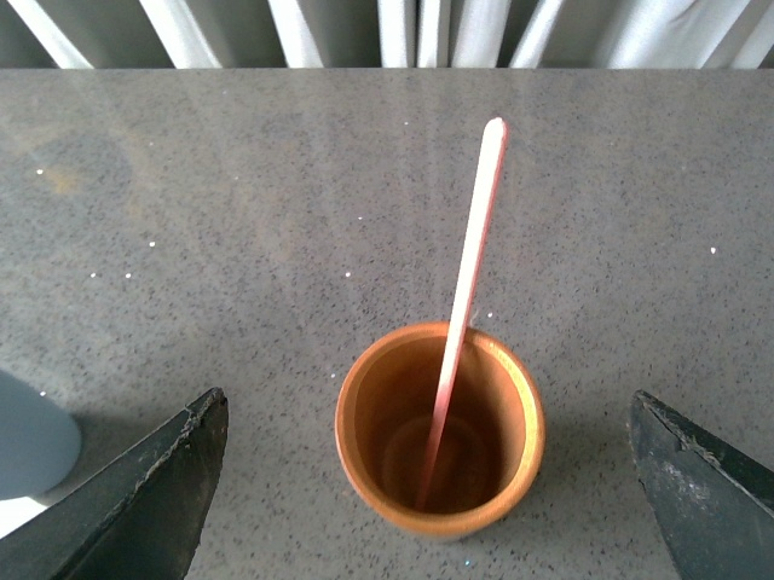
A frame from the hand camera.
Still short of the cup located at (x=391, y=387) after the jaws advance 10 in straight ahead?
No
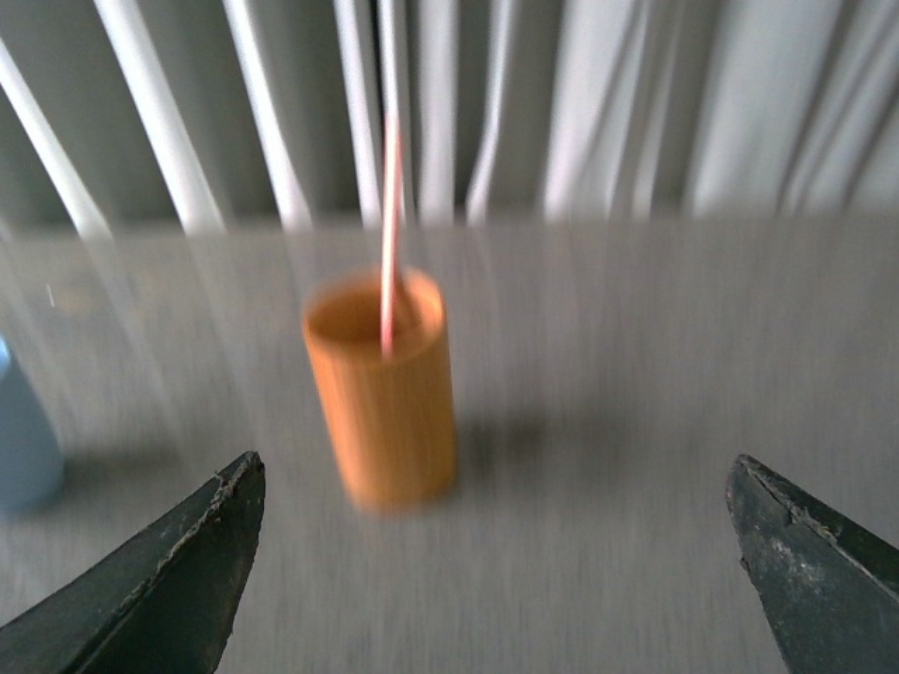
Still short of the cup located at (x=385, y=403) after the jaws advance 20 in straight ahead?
No
